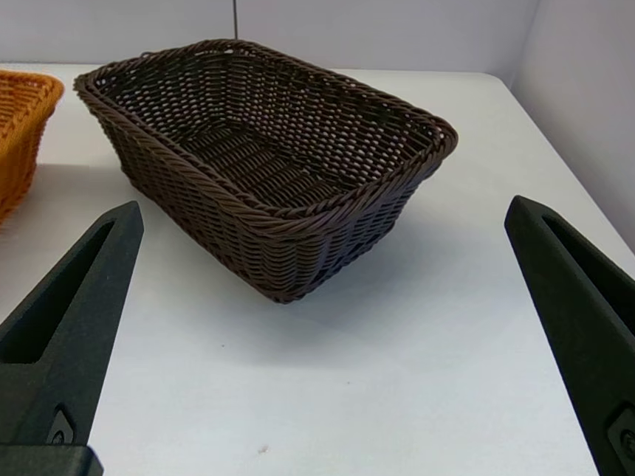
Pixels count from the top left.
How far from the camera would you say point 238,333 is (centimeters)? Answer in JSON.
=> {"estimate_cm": 32.3}
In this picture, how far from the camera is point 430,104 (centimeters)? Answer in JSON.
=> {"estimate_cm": 62.2}
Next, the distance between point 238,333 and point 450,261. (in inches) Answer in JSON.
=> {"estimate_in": 7.0}
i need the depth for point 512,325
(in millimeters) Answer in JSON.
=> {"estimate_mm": 342}
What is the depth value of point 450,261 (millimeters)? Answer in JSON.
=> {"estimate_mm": 391}
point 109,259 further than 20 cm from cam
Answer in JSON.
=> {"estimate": false}
